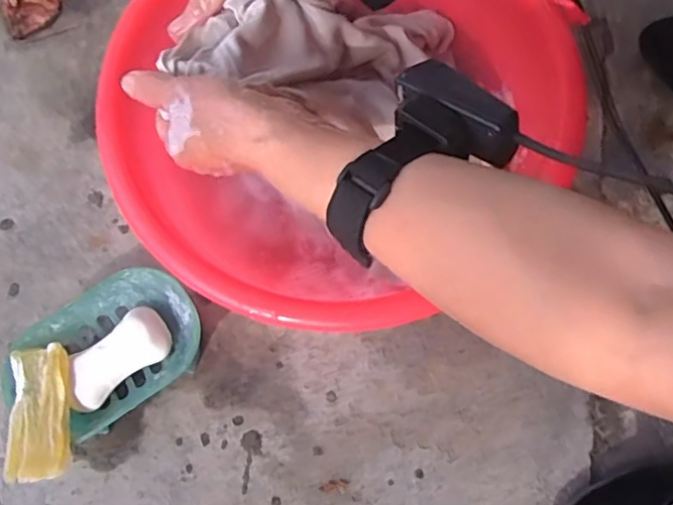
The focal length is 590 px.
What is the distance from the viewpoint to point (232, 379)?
0.505 meters

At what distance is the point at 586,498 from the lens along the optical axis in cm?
45.5

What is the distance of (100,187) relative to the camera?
0.562 m

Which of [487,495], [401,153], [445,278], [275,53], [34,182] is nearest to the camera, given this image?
[445,278]

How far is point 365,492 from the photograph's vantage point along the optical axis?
1.556 feet

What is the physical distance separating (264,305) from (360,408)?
0.149 m

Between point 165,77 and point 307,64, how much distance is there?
0.103 meters

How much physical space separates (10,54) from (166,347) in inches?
14.45

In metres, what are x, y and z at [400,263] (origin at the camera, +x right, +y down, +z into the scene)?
(0.030, 0.005, 0.279)

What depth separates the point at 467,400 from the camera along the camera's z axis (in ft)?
1.609

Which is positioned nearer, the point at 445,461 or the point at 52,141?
the point at 445,461

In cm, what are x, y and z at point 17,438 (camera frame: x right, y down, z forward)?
(-23.5, 13.7, 43.4)

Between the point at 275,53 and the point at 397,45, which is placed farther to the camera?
the point at 397,45

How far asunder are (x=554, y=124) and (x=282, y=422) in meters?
0.328

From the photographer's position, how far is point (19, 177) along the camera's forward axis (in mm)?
559

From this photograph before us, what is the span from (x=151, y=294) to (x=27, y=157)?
0.207 meters

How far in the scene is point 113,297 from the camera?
1.597ft

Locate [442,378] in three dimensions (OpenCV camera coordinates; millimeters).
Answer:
(90, 107, 497)

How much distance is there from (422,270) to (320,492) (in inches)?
11.15

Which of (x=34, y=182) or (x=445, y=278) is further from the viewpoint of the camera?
(x=34, y=182)

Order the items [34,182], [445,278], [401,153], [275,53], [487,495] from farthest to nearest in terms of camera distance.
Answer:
[34,182] → [487,495] → [275,53] → [401,153] → [445,278]

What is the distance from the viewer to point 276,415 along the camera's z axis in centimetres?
49.5

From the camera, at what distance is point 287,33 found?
423 millimetres
